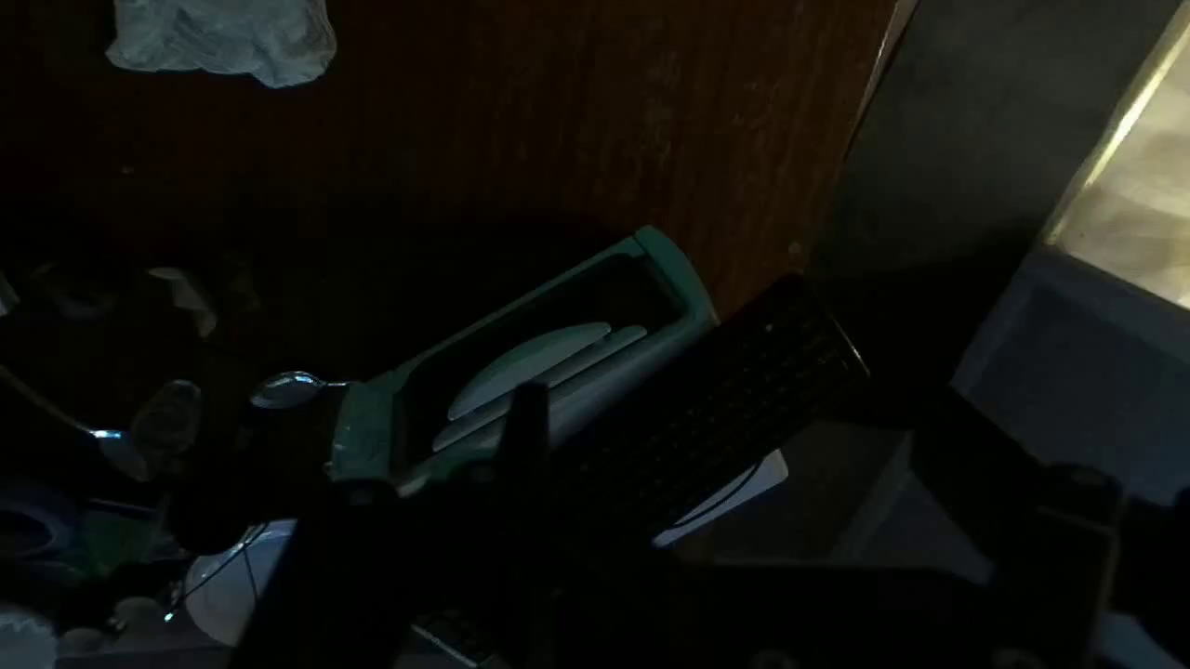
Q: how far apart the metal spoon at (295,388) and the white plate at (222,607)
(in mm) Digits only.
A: 309
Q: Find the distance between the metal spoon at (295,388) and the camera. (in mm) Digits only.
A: 689
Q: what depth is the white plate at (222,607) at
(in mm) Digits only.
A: 791
